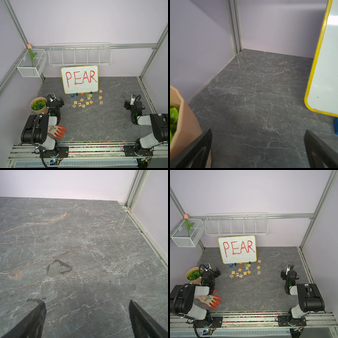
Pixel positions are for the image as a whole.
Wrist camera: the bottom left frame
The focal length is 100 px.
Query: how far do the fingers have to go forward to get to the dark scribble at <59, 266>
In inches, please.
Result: 3.9
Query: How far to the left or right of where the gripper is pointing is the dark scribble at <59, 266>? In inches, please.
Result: left: 2.2
